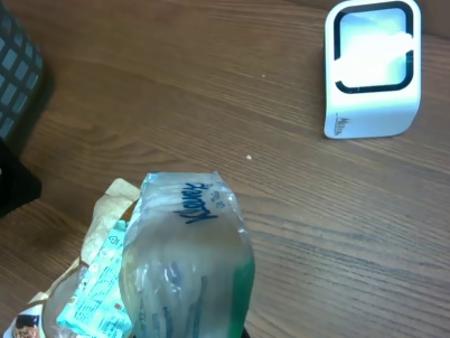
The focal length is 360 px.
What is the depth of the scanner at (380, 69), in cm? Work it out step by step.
Real size ≈ 8.9 cm
Edges: (325, 69), (421, 69)
Apparent size = 421 - 325 = 96 px
Distance from the camera = focal length · real size / apparent size = 360 · 8.9 / 96 = 33.4 cm
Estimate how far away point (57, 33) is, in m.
0.549
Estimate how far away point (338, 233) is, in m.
0.389
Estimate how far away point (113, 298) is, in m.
0.376
